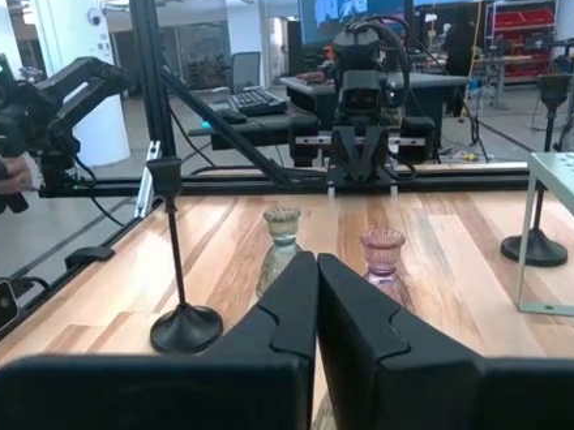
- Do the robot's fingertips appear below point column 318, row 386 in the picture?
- No.
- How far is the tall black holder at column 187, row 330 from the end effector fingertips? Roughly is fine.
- Approximately 12 in.
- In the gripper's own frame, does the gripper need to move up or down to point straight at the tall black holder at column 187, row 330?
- Down.
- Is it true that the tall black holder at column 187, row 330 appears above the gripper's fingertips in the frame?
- No.
